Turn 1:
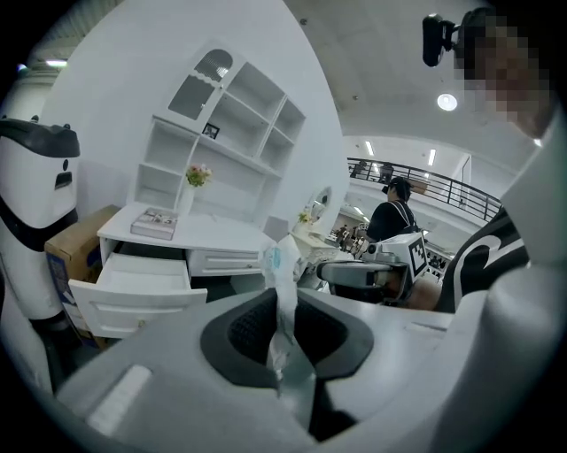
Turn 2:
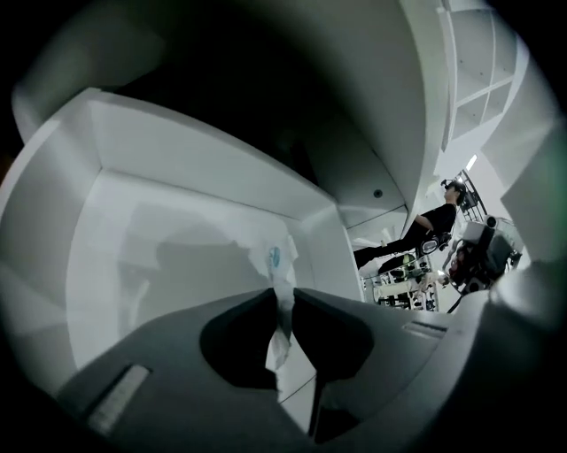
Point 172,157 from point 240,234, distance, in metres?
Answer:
0.12m
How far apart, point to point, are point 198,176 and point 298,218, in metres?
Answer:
0.18m
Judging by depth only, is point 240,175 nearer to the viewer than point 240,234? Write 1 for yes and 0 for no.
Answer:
1
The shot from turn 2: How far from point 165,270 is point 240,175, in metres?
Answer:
0.12m
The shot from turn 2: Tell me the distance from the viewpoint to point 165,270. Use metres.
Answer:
0.10m
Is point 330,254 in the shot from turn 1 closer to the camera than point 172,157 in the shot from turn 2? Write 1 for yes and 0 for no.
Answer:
0
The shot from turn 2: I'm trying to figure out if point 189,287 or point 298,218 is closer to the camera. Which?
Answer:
point 189,287
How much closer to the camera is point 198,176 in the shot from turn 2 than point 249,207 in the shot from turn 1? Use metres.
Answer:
1.22m
